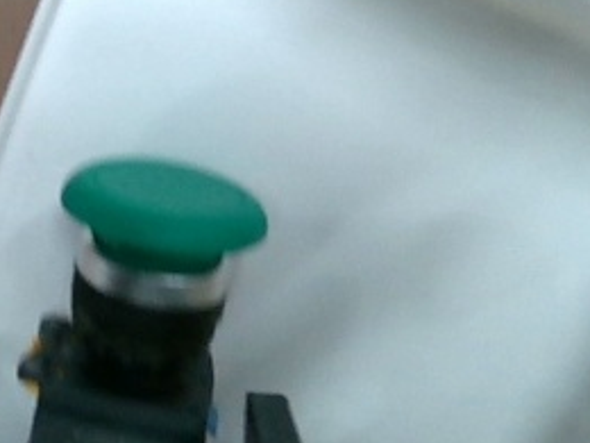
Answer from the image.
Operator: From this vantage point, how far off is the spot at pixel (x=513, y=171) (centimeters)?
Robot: Approx. 23 centimeters
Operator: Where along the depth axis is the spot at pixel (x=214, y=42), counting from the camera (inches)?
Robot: Approx. 8 inches
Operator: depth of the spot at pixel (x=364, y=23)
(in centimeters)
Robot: Approx. 22 centimeters
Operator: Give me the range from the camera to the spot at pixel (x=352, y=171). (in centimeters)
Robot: Approx. 22 centimeters
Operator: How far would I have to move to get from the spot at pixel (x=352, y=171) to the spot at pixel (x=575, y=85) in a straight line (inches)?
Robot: Approx. 2 inches
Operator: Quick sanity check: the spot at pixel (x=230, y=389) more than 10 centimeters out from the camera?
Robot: Yes
